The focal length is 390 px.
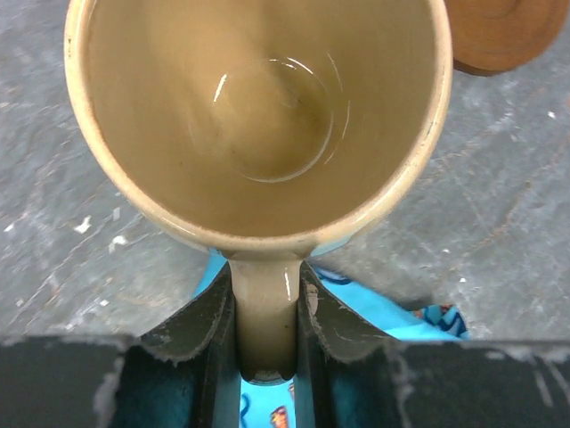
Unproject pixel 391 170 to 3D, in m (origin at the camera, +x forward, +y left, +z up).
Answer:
(0.088, -0.024, 0.010)

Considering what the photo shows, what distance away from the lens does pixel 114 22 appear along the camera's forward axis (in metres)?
0.091

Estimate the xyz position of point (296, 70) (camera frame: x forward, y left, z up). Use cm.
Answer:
(15.2, -0.4, 5.7)

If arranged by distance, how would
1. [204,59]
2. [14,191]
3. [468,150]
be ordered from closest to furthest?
[204,59] < [14,191] < [468,150]

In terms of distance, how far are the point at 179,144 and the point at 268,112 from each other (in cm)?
4.7

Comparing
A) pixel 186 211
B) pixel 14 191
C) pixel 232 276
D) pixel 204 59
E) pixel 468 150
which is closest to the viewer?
pixel 186 211

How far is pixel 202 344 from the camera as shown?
2.67 inches

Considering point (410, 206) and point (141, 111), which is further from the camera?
point (410, 206)

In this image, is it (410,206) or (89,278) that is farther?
(410,206)

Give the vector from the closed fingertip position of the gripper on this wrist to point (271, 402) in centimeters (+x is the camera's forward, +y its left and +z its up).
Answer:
(6.9, 0.1, -8.8)

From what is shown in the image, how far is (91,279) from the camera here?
24.5cm

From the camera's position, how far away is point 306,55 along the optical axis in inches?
5.74

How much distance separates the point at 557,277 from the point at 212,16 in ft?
0.956

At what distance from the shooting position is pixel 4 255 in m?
0.239

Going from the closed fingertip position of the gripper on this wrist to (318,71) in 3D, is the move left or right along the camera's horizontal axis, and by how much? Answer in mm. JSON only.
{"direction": "right", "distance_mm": 20}

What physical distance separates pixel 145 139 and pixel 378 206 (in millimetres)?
65

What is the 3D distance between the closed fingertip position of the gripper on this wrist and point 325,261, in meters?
0.118

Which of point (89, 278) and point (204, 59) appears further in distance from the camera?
point (89, 278)

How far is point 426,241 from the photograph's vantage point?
26.9 cm

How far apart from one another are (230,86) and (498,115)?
209mm

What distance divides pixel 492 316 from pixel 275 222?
24.1 centimetres

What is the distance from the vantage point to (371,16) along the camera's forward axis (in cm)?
10.7

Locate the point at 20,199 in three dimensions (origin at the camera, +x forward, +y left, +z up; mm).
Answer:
(239, 170, 9)

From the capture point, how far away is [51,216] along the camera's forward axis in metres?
0.241

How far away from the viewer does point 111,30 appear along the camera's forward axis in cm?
9.1

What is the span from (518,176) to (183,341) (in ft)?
0.920

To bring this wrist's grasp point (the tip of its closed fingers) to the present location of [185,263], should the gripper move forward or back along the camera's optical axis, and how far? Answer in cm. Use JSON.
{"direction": "forward", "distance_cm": 10.2}
